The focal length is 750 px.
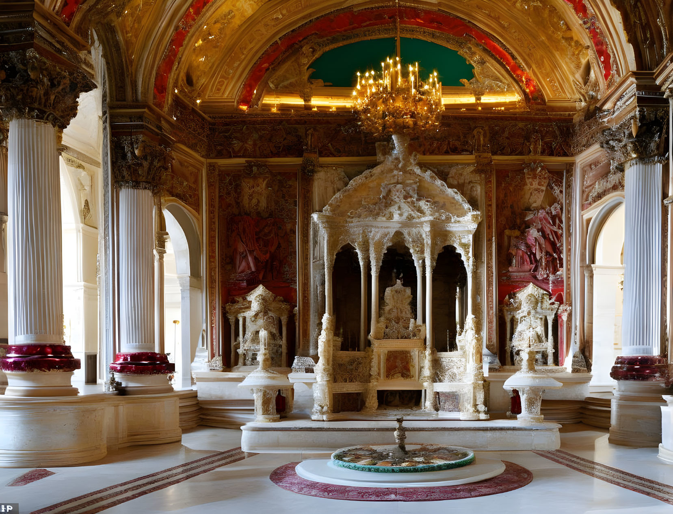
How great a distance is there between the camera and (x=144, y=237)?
13.1 metres

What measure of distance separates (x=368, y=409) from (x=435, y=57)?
26.5 feet

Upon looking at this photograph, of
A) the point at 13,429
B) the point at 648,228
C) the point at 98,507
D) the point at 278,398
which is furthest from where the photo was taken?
the point at 278,398

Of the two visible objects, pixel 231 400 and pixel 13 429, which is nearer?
pixel 13 429

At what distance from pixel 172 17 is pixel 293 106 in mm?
4205

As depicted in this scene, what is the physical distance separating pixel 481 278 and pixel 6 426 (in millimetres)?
10200

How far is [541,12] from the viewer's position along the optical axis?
15.5 meters

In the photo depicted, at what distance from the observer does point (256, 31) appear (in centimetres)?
1642

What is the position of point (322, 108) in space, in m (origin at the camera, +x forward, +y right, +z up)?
(16.83, -0.32, 3.33)

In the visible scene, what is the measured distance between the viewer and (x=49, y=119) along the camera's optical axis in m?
9.99

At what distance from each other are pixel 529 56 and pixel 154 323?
9.83m

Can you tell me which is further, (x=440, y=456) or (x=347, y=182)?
(x=347, y=182)

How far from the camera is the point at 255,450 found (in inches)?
442

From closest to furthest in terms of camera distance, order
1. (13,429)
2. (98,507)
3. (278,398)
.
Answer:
(98,507) → (13,429) → (278,398)

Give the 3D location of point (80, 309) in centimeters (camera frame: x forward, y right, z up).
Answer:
(1872, -638, -131)

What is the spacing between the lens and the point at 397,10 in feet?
53.9

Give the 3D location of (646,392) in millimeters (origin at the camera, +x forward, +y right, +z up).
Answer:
(11742, 4846, -2115)

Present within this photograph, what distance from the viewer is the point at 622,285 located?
17.4 meters

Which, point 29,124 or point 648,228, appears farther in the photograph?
point 648,228

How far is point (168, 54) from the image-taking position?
1364 cm

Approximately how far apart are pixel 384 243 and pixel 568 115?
507 centimetres

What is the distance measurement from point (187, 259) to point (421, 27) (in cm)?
733

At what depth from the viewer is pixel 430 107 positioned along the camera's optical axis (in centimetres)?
1397
